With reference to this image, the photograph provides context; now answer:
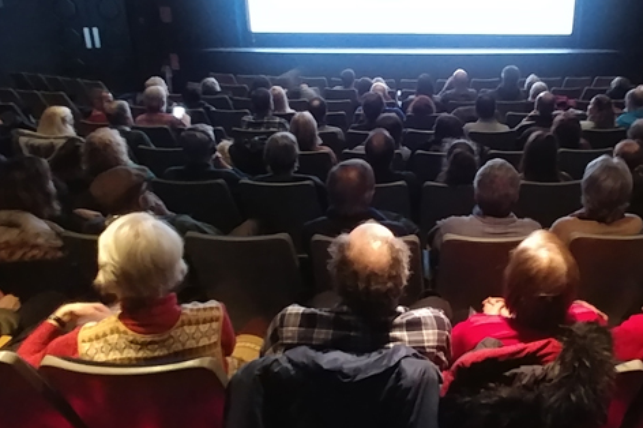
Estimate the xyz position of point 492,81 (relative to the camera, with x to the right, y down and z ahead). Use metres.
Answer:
(2.66, -2.07, 10.16)

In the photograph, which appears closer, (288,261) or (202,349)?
(202,349)

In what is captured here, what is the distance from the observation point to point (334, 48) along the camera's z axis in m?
11.6

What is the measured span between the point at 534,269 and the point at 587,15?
36.4ft

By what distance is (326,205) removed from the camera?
4.19 metres

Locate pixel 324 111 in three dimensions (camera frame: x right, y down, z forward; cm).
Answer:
(5, -105, 690)

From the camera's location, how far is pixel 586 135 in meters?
5.45

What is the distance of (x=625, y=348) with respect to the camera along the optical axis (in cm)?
200

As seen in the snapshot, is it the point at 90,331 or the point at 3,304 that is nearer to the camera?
the point at 90,331

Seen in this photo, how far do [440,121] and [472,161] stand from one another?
4.69 ft

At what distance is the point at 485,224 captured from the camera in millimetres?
3148

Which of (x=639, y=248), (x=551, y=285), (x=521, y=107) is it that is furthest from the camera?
(x=521, y=107)

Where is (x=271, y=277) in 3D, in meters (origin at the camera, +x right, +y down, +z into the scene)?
(-0.22, 0.29, 3.09)

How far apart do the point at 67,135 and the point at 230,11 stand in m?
7.44

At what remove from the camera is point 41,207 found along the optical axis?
339 centimetres

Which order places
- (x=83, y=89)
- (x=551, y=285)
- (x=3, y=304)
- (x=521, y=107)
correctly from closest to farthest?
1. (x=551, y=285)
2. (x=3, y=304)
3. (x=521, y=107)
4. (x=83, y=89)

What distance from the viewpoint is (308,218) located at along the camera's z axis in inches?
159

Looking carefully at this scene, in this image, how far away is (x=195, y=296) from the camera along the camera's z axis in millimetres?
3390

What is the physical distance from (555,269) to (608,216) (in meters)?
1.36

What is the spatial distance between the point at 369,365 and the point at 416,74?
10172 mm

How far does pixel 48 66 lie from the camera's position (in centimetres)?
1232

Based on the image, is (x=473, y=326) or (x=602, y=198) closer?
(x=473, y=326)

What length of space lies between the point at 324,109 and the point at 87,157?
3281 mm
